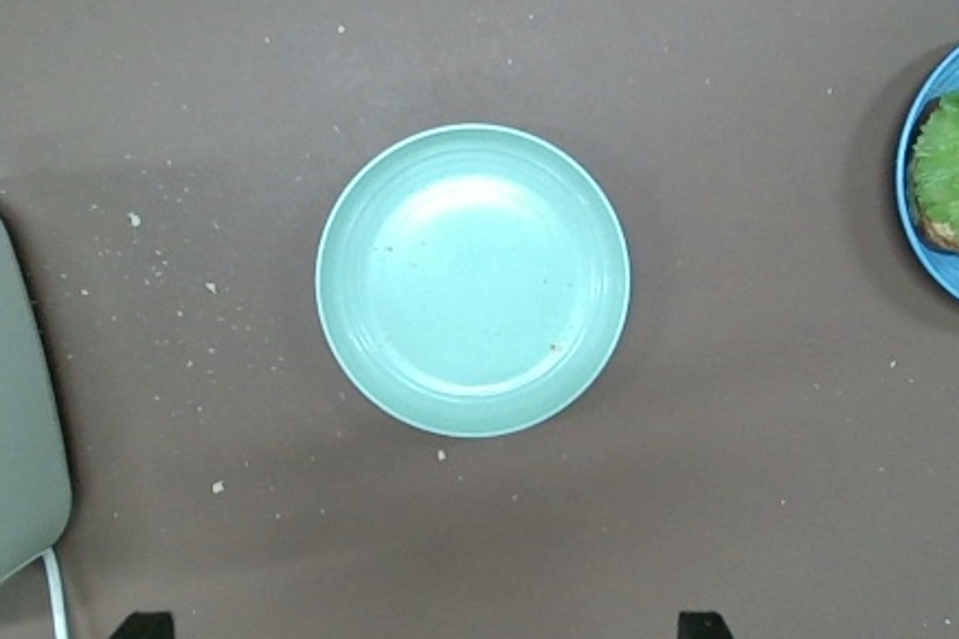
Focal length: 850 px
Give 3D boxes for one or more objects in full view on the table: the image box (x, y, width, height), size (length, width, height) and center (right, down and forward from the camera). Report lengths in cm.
- blue plate: [316, 123, 314, 314]; [19.4, 19.4, 1.9]; [-0.4, -2.4, 55.2] cm

